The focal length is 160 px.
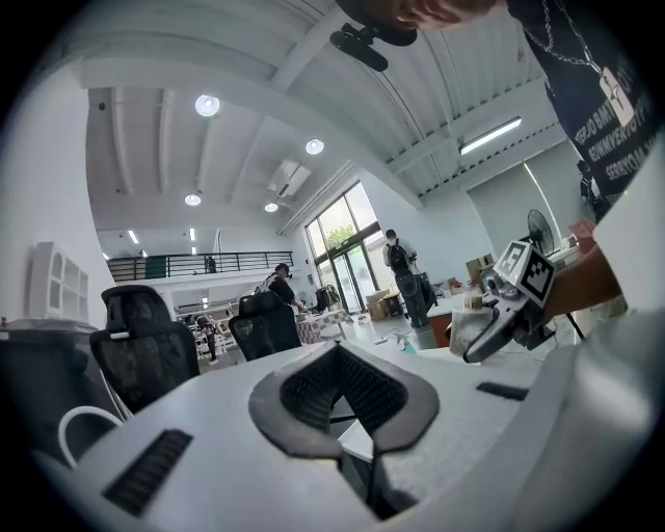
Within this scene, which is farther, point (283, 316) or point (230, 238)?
point (230, 238)

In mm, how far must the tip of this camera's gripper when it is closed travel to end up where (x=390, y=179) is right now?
2683

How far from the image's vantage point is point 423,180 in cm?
290.5

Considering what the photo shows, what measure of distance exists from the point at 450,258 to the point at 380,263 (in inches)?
82.72

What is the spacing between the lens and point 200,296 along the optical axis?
475.2 cm

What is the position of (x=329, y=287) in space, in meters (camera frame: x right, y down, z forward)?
(-0.147, 0.850, 5.860)

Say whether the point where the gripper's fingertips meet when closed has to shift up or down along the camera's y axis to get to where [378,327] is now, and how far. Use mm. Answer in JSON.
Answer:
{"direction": "down", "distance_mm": 1390}

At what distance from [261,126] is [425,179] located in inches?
171.40

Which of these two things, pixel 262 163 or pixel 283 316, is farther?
pixel 262 163

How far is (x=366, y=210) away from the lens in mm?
5058

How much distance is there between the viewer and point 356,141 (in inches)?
57.04

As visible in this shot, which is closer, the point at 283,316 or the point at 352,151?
the point at 283,316

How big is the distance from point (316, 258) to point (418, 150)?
17.577 feet

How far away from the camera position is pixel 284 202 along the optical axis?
604.4 cm

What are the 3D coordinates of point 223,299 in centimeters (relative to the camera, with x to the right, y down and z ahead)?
(-419.5, 133.9, 521.2)

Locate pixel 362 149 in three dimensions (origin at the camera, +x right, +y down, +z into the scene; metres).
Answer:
(0.321, -1.315, 1.530)

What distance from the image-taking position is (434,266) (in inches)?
141.84

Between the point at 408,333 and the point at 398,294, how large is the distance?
1808 mm

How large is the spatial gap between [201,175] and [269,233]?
362.5 centimetres

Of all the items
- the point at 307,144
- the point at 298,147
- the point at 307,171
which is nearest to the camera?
the point at 307,144

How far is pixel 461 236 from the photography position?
3.121 metres

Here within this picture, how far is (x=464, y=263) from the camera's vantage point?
3109 millimetres

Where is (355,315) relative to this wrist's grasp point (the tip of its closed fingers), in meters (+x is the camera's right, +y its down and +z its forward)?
(0.746, 1.679, 5.081)

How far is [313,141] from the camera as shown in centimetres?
356.5

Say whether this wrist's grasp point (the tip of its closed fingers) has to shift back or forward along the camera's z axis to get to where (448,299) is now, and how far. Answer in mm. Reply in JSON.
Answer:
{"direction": "forward", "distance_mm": 1591}

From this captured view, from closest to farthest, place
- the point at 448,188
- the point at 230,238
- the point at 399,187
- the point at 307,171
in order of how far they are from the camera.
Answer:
the point at 399,187, the point at 448,188, the point at 307,171, the point at 230,238

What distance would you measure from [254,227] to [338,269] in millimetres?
4126
